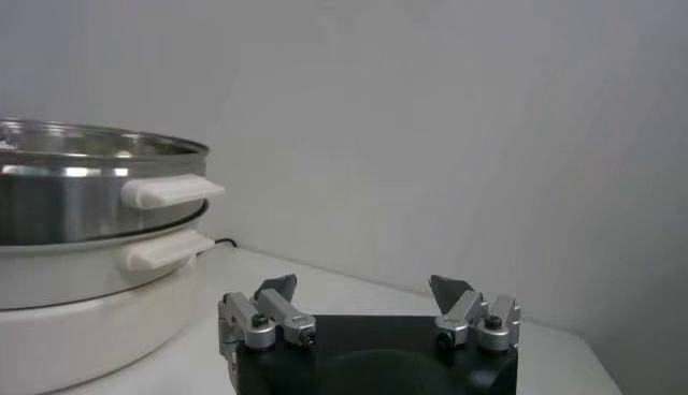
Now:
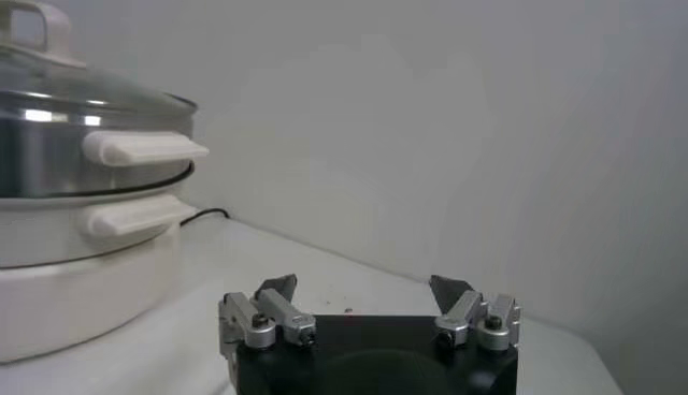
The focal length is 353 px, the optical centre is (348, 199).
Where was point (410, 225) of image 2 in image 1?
[407, 241]
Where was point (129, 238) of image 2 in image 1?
[159, 271]
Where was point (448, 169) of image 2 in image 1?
[438, 186]
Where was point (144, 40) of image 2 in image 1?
[148, 87]
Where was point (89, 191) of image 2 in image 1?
[125, 232]
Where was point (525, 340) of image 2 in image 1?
[524, 341]
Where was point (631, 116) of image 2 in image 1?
[596, 128]
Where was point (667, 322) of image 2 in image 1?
[650, 313]
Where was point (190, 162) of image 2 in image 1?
[204, 200]
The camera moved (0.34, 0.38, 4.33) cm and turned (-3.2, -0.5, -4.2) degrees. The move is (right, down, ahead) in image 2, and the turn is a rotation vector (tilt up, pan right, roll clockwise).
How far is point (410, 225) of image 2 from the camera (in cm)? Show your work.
In image 1: (407, 241)
Lens distortion: small
Corrected for the turn = (407, 241) rotated by (3.2, 0.5, 4.2) degrees = (407, 225)
Parallax in x = 407 - 410 = -3 px, too small to triangulate
Depth by eye ~ 56.8 cm
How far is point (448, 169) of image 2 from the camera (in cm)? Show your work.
In image 1: (438, 186)
Lens distortion: small
Corrected for the turn = (438, 186) rotated by (3.2, 0.5, 4.2) degrees = (443, 173)
Parallax in x = 443 - 448 = -5 px, too small to triangulate
Depth by eye ~ 53.4 cm
